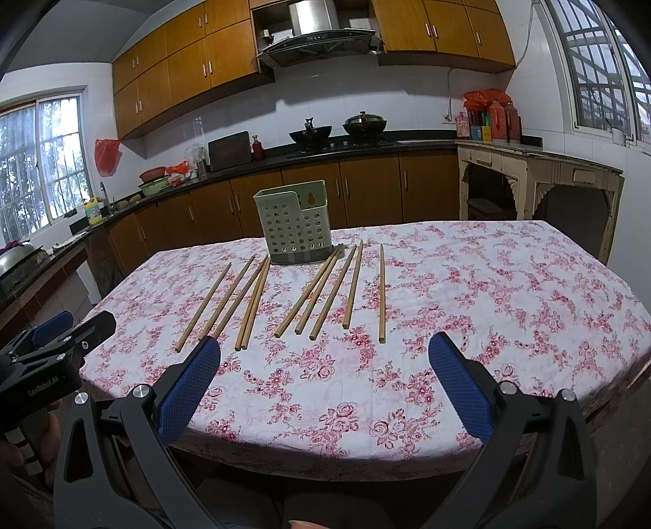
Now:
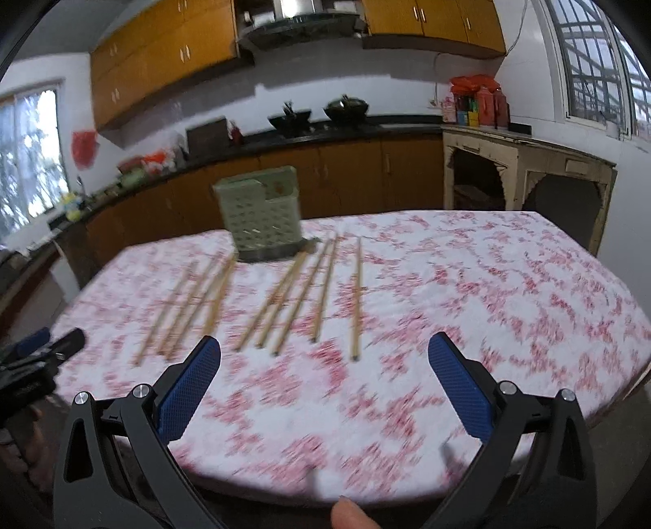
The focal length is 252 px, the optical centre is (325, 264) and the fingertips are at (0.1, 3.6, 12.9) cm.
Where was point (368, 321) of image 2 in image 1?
[392, 311]
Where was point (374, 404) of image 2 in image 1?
[398, 377]
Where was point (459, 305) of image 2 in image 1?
[470, 299]
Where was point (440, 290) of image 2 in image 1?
[454, 287]
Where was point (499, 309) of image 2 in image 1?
[505, 303]
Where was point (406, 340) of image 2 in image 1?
[425, 326]
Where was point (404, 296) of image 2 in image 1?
[422, 292]
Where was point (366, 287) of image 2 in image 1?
[390, 285]
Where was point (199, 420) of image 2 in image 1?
[241, 395]
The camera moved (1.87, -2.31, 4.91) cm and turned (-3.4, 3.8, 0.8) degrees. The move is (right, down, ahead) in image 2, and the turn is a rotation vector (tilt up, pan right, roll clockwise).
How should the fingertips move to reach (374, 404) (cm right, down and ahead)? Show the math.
Same point in image 1: (398, 377)
Lens distortion: too large to triangulate
Depth ~ 19.6 cm
Right of the camera ~ 4.4 cm
Down from the camera ~ 12.5 cm
Offset = (right, down, depth) - fingertips = (4.4, 12.5, 19.6) - (0.1, 3.6, 12.9) = (4.3, 8.9, 6.7) cm
Would closing now pinch that exact spot? no
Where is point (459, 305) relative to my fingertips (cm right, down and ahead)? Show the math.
Same point in image 1: (470, 299)
Lens distortion: significant, but it mostly cancels in the depth
Without the rotation = (470, 299) rotated by (3.4, -3.8, -0.8) degrees = (448, 281)
Disparity in y = 281 - 305 = -24 px
Pixels from centre = 281 - 264 = 17 px
Depth = (focal length * move down - pixels from centre * move ahead) / disparity = (252 * (-2.31) - 17 * 4.91) / (-24) = (-582.12 - 83.47) / (-24) = -665.59 / (-24) = 27.7 cm
Right of the camera ~ 16.6 cm
Down from the camera ~ 5.1 cm
Offset = (right, down, depth) - fingertips = (16.6, 5.1, 27.7) - (0.1, 3.6, 12.9) = (16.5, 1.5, 14.8) cm
Would closing now pinch that exact spot? no
